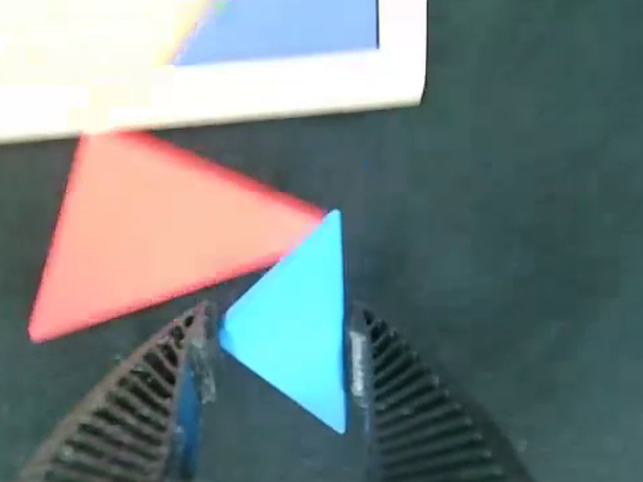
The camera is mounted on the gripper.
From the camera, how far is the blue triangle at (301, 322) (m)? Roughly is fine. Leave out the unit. 0.15
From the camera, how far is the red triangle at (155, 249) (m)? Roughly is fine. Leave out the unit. 0.17
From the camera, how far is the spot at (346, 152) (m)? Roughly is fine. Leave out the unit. 0.17
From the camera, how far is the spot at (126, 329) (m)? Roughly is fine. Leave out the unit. 0.19
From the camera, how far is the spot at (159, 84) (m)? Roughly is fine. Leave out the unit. 0.15
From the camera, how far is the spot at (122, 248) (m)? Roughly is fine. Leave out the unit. 0.17
